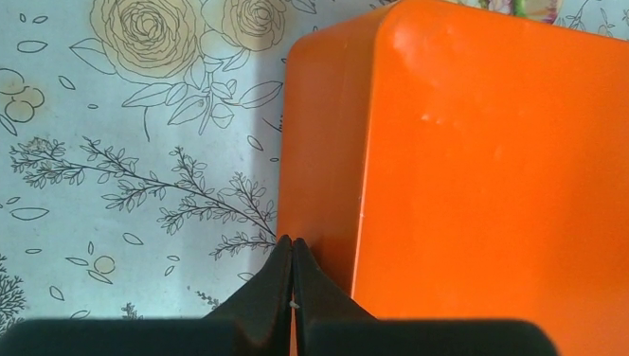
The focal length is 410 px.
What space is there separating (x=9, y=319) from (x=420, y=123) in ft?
0.52

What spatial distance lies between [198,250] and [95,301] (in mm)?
43

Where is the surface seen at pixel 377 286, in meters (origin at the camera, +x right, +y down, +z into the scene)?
(0.020, 0.034, 0.127)

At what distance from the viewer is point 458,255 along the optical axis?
0.14m

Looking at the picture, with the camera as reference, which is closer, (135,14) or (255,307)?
(255,307)

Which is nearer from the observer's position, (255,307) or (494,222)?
(255,307)

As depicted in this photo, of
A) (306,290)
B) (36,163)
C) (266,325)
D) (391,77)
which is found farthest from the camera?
(36,163)

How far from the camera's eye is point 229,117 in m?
0.17

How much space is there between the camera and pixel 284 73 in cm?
17.4

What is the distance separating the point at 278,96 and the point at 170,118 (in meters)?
0.04

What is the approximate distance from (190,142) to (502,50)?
116mm

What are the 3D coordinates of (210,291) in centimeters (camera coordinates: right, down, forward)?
(-4.5, 4.9, 17.3)

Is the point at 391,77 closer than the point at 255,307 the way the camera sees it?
No

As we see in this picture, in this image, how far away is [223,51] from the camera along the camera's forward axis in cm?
16.2

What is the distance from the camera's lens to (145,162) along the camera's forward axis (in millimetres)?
155

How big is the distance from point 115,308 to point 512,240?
0.503 feet

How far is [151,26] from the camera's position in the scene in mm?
148

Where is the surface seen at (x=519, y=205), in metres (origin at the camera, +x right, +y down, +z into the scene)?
(0.073, 0.010, 0.147)

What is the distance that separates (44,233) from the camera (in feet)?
0.47

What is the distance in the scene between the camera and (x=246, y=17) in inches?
6.46

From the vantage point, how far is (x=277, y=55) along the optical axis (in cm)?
17.1

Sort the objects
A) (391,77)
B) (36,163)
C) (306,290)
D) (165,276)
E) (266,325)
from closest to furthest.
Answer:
(266,325) < (306,290) < (391,77) < (36,163) < (165,276)
